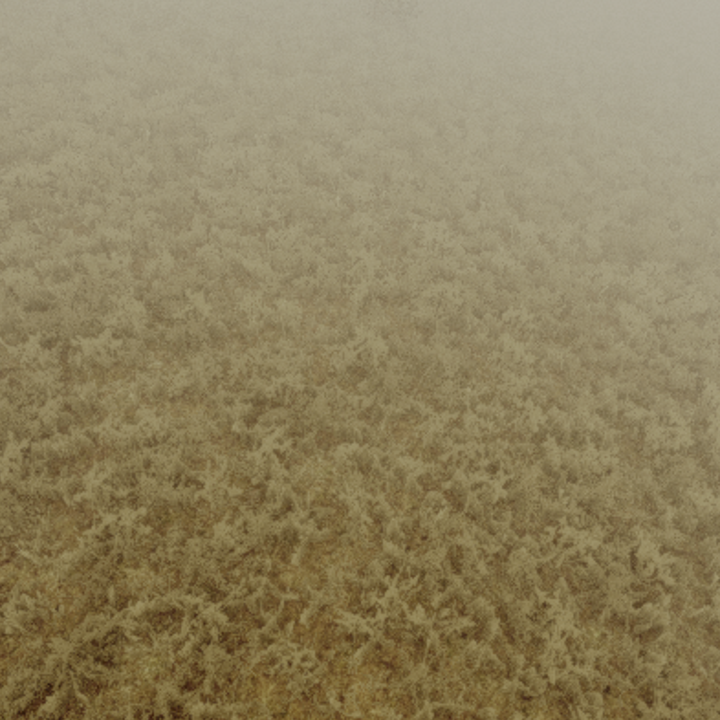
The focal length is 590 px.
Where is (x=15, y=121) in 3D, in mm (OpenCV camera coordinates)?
(-6327, -4483, 11258)

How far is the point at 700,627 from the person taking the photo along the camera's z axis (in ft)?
22.1

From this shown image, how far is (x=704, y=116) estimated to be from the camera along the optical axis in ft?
51.1

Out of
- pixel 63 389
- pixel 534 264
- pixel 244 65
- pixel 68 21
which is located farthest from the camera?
pixel 68 21

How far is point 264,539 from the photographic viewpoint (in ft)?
22.9

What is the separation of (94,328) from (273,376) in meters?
2.49

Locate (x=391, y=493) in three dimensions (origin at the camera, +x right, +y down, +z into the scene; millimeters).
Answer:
(426, 1610, 7497)

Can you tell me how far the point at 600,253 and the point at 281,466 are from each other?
7.23 meters

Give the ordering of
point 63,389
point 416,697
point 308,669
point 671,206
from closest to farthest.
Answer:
point 416,697 → point 308,669 → point 63,389 → point 671,206

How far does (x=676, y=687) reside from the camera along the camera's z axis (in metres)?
6.02

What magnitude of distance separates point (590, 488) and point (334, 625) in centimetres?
350

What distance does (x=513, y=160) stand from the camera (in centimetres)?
1260

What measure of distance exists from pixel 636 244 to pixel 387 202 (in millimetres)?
5021

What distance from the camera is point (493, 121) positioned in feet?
45.1

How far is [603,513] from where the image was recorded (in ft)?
23.2

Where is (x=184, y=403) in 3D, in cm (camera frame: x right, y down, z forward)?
(-223, 52, 808)

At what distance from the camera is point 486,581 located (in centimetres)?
684

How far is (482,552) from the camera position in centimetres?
700

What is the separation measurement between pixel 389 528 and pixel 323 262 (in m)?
4.36

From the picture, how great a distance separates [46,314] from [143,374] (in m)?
1.55

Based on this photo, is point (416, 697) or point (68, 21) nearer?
point (416, 697)

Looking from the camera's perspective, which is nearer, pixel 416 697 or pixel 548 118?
pixel 416 697

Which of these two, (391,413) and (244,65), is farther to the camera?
(244,65)
